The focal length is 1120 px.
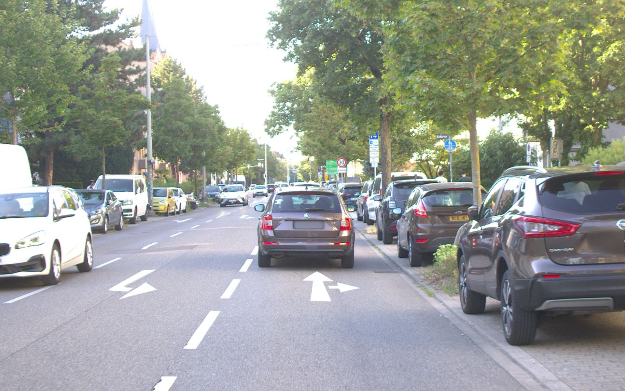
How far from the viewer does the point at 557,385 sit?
8.30 metres

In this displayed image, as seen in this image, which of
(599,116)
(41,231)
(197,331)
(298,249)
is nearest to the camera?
(197,331)

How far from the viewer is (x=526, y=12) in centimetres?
1657

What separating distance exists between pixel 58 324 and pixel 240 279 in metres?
5.85

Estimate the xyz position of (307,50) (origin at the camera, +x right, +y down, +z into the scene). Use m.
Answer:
(-0.09, -4.13, 32.97)

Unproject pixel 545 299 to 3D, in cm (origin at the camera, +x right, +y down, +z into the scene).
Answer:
(200, 91, 951)

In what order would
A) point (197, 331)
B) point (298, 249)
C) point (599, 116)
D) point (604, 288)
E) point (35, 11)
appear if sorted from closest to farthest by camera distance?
point (604, 288) < point (197, 331) < point (298, 249) < point (35, 11) < point (599, 116)

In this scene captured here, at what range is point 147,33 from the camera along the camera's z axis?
60.9 metres

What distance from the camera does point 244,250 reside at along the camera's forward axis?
2464 centimetres

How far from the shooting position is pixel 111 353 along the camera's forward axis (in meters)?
9.80

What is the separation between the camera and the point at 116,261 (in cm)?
2246

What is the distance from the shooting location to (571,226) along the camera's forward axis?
31.0 feet

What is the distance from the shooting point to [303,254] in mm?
18800

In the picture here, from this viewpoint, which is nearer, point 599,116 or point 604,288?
point 604,288

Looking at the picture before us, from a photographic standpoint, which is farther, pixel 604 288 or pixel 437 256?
pixel 437 256

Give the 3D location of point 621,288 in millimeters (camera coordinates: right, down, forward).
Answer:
(2581, 803, 9257)

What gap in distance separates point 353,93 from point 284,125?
4535cm

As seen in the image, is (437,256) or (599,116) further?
(599,116)

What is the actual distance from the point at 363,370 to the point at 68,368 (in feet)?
7.90

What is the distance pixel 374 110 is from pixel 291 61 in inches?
171

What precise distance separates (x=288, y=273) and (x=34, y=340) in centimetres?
851

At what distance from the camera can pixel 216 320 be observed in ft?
40.3

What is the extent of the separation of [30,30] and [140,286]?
14.2 m
